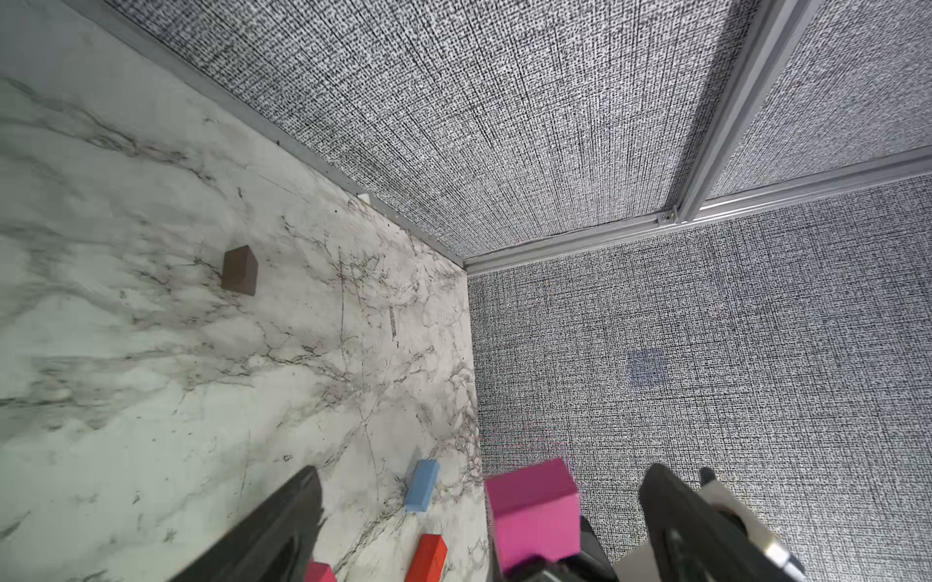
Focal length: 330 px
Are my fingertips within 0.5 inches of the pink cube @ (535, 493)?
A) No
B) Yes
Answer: A) No
